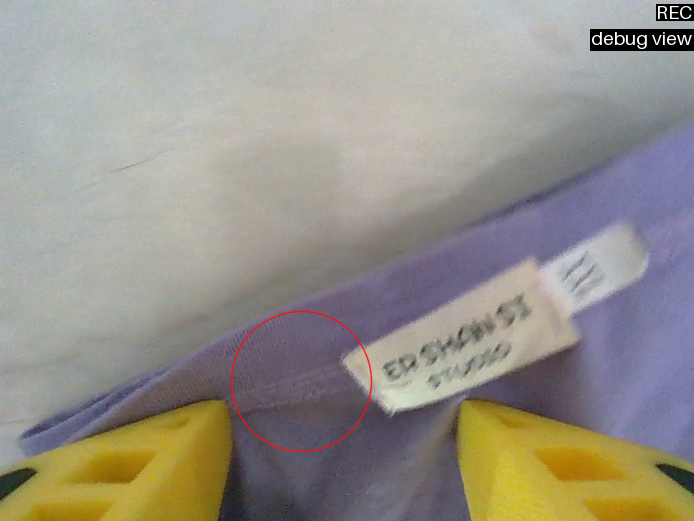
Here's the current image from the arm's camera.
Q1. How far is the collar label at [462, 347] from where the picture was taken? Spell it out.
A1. Four inches

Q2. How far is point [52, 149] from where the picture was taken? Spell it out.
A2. Four inches

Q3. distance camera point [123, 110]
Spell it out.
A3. Four inches

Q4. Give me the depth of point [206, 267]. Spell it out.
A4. Four inches

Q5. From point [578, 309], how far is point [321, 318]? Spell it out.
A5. Two inches

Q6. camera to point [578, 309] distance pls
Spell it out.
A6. Four inches

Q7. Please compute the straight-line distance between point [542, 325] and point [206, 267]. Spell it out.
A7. Three inches

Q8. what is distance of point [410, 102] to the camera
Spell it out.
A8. Four inches

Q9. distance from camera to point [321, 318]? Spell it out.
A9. Four inches

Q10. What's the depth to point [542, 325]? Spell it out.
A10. Four inches

